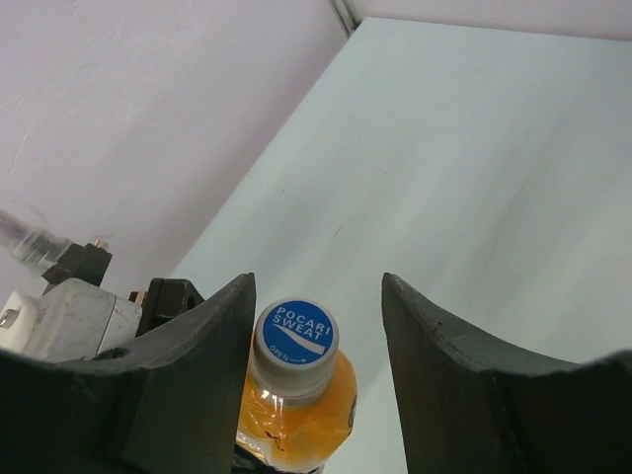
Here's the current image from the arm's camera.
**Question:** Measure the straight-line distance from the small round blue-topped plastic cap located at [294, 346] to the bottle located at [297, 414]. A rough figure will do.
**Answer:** 5 centimetres.

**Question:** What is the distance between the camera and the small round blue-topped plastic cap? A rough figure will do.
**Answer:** 11 centimetres.

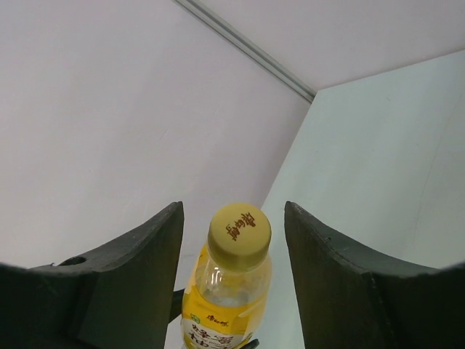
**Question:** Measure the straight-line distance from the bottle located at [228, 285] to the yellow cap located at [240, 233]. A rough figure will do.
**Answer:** 5 centimetres.

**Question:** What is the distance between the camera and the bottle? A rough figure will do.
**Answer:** 16 centimetres.

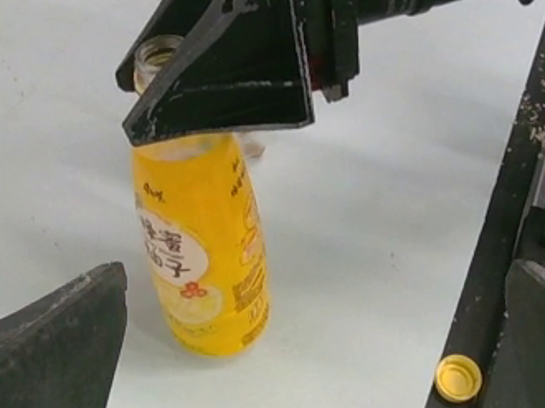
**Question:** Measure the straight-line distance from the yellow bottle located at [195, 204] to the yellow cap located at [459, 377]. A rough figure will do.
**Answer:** 23 centimetres.

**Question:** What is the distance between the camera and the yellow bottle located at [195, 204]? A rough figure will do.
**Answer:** 31 centimetres.

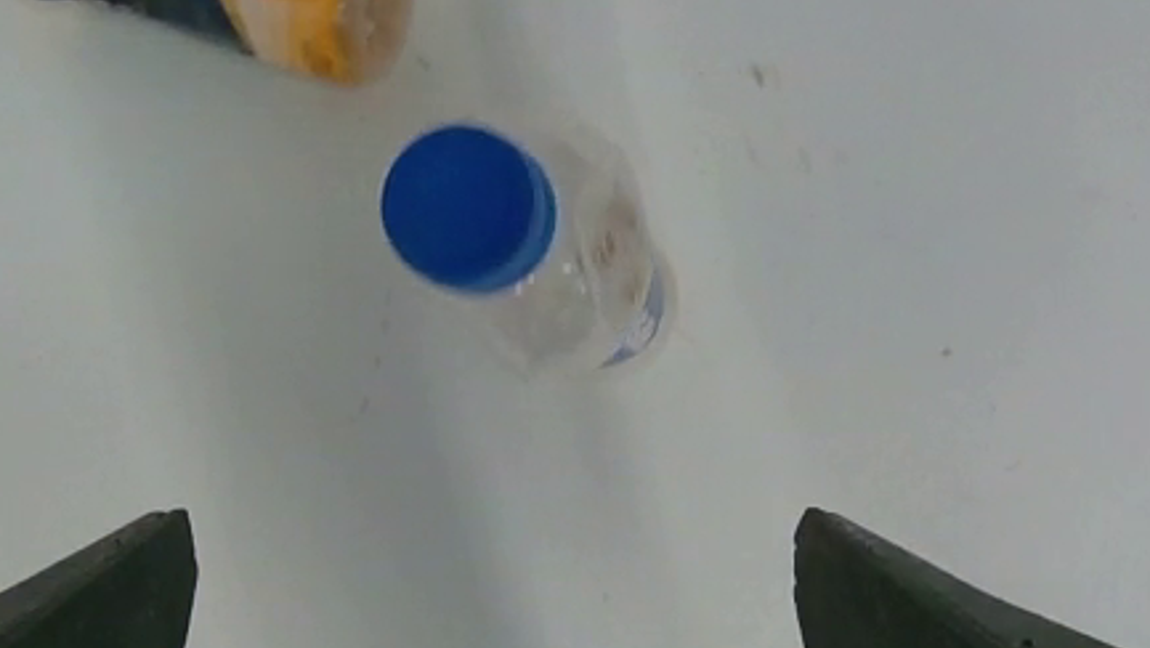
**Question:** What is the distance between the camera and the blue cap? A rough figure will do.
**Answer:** 19 centimetres.

